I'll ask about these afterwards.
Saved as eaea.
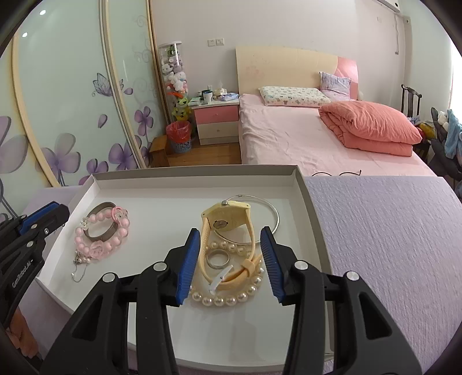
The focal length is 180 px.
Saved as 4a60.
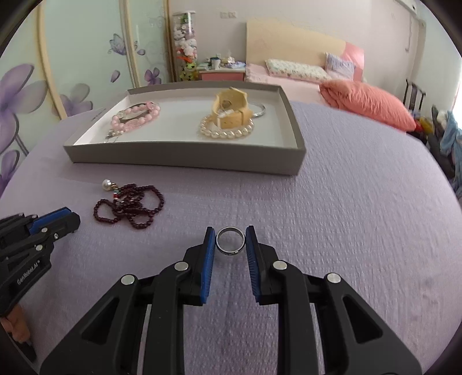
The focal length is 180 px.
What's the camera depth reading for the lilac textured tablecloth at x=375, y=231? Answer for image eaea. 0.158 meters
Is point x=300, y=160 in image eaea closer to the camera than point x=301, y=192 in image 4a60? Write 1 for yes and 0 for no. 0
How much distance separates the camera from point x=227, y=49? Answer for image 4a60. 1.569 meters
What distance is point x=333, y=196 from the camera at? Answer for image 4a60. 0.159 meters
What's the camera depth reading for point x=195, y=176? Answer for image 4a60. 0.175 meters
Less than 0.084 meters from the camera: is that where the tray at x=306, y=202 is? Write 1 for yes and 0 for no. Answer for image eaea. 0
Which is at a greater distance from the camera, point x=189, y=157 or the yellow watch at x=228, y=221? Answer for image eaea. point x=189, y=157
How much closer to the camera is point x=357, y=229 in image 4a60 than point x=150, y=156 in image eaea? 1.464 meters
